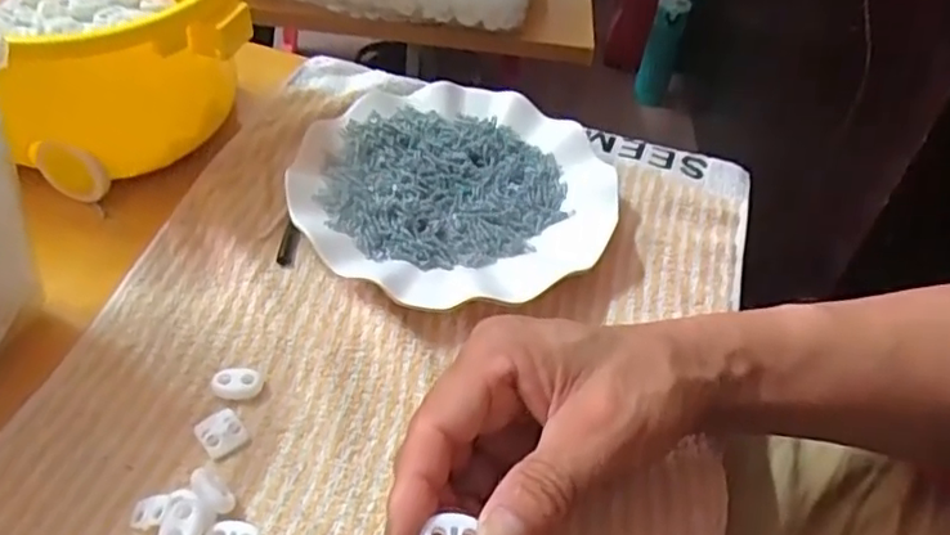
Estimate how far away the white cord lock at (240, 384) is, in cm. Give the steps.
Edge pixels: (210, 384), (264, 383)
Physical size ≈ 2.4 cm
Size in pixels = √((264 − 210)² + (384 − 383)²) = 54 px
Focal length ≈ 730 px
Depth = focal length × physical size ÷ size in pixels = 730 × 2.4 ÷ 54 = 32.4 cm
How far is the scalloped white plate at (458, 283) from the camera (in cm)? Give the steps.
Edge pixels: (284, 190), (619, 190)
Physical size ≈ 19.5 cm
Size in pixels = 619 − 284 = 335 px
Depth = focal length × physical size ÷ size in pixels = 730 × 19.5 ÷ 335 = 42.5 cm
